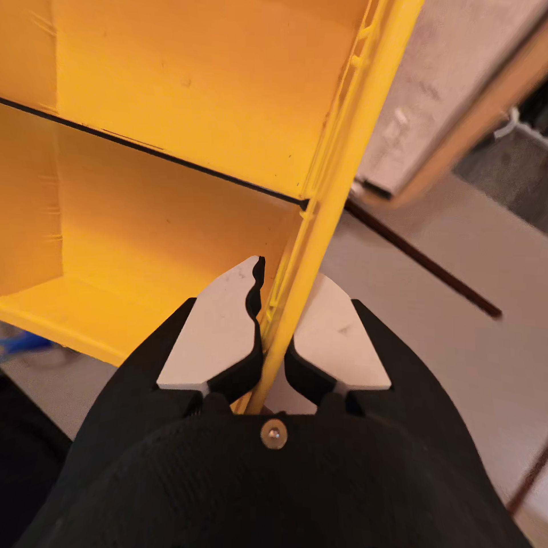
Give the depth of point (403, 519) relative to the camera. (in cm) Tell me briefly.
Depth: 3.9 centimeters.
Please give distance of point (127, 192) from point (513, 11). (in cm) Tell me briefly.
Estimated: 31.8 centimeters.
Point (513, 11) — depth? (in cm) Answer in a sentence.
The camera is 16.9 centimeters from point (513, 11).
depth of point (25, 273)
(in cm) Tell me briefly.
Somewhere near 17.9 centimeters.
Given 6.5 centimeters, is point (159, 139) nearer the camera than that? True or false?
false
